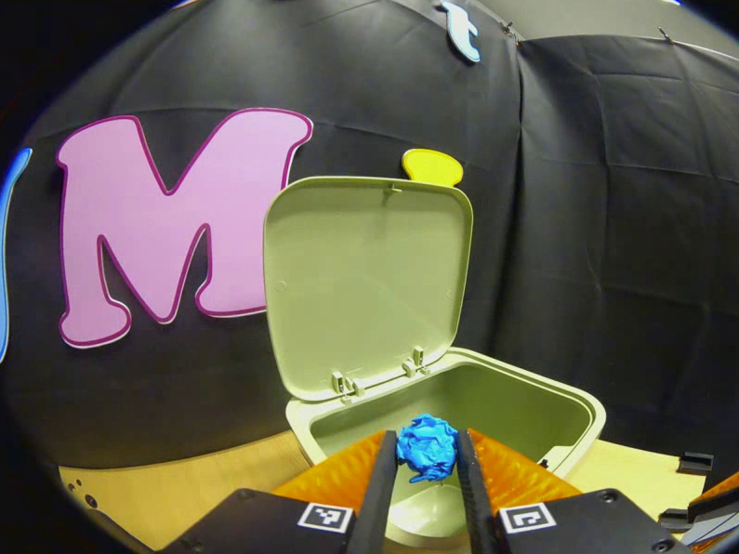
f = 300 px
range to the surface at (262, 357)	400 millimeters
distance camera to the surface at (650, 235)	489 millimeters
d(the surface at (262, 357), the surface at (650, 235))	890 millimeters
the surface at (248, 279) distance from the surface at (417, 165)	363 millimeters
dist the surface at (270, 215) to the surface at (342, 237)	56 millimeters
